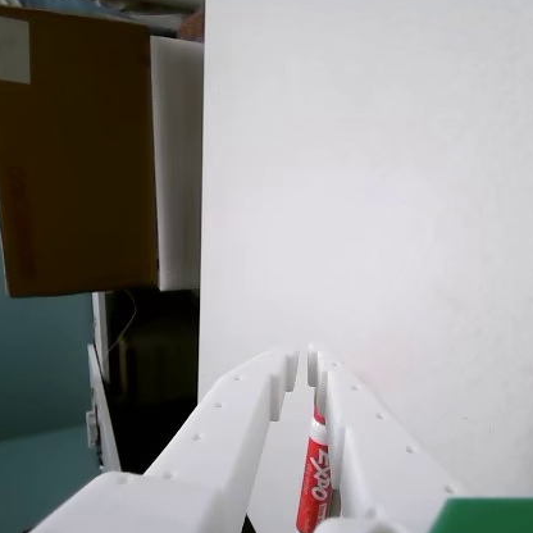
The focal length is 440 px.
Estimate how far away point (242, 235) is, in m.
0.37
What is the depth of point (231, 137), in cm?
37.4
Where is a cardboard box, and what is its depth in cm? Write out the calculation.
Position in the image: (65, 77)
Opposite edges: (84, 16), (99, 290)
Size in the image = √((99 - 84)² + (290 - 16)²) = 274 px
Real size ≈ 46.4 cm
Distance from the camera = focal length × real size / size in the image = 440 × 46.4 / 274 = 74.5 cm
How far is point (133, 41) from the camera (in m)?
0.76
